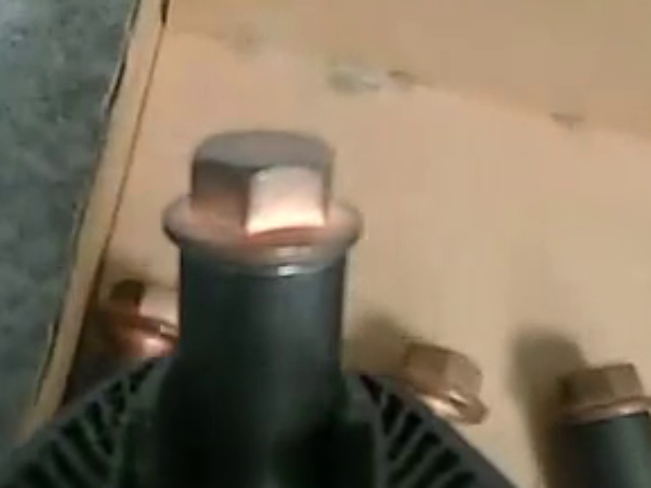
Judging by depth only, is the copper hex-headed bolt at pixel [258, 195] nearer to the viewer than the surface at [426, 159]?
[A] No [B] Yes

B

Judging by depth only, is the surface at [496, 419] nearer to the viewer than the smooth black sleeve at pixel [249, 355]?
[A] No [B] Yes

A

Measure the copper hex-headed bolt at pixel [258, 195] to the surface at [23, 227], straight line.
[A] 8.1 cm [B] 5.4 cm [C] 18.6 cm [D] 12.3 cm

D

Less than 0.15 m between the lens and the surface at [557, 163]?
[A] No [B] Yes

A

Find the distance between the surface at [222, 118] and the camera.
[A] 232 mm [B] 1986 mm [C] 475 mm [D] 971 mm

A

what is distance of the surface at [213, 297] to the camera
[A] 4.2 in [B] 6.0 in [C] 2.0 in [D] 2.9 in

A

